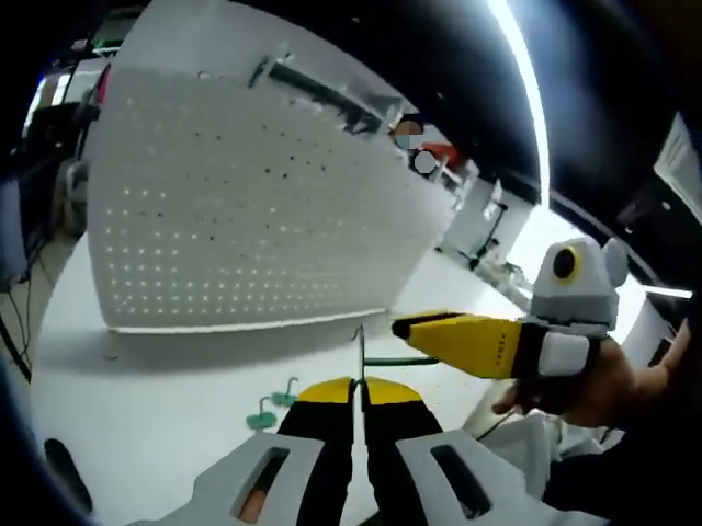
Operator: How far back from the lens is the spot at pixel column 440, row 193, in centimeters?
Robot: Roughly 52.4 cm.
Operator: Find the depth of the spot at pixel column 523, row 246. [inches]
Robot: Roughly 160.3 in.
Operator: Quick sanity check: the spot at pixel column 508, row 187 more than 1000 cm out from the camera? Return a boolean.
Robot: False
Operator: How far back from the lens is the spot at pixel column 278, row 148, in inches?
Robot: Roughly 10.1 in.
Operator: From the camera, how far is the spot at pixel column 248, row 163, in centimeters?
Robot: Roughly 24.5 cm.
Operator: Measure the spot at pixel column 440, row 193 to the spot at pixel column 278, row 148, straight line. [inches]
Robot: Roughly 16.1 in.
